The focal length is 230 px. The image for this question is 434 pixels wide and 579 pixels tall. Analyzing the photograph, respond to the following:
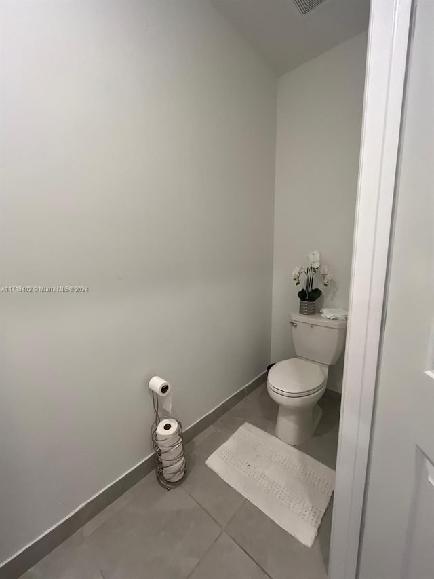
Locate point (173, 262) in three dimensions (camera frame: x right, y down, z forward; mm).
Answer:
(-241, -149, 1269)

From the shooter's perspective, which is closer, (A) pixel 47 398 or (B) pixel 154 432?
(A) pixel 47 398

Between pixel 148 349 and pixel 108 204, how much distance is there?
73 centimetres

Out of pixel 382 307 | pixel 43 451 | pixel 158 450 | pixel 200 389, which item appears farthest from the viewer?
pixel 200 389

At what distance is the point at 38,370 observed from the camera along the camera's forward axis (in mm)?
896

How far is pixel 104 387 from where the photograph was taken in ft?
3.53

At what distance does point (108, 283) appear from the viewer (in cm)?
104

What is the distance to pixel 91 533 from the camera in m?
1.03

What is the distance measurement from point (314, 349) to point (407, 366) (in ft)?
3.78

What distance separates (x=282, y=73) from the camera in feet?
5.80

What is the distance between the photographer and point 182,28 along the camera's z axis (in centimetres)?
116

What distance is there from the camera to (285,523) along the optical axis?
1.04 metres

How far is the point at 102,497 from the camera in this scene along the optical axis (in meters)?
1.12

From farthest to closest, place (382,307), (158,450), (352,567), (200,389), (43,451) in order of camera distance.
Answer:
(200,389) > (158,450) > (43,451) > (352,567) > (382,307)

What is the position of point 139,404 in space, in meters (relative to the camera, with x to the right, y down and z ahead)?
(-0.41, 0.61, 1.22)

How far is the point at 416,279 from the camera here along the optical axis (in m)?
0.52

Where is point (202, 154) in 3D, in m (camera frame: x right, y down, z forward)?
(-0.08, -0.78, 1.34)

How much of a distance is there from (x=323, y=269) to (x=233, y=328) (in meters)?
0.80

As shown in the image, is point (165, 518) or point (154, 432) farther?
point (154, 432)

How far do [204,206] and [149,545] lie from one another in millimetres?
1658

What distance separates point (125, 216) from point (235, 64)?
4.15ft

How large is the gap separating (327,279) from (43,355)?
68.2 inches

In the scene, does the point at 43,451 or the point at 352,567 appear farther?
the point at 43,451
